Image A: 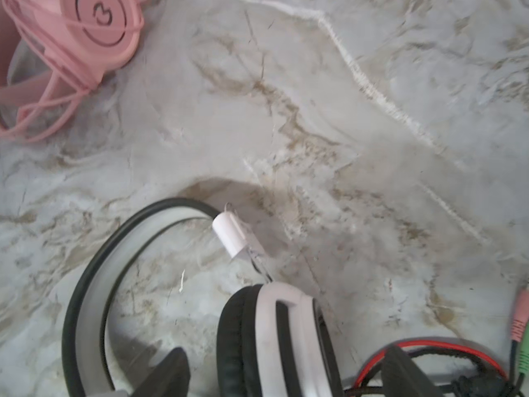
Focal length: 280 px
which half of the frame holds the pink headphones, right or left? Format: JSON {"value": "left"}
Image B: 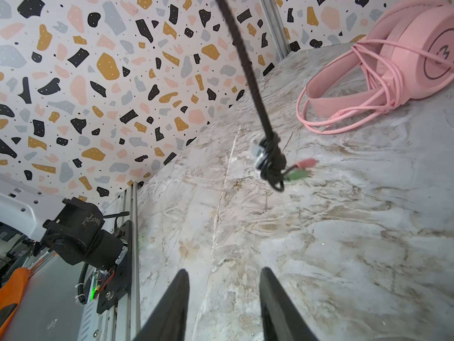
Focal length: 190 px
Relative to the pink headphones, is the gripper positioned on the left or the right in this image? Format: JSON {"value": "left"}
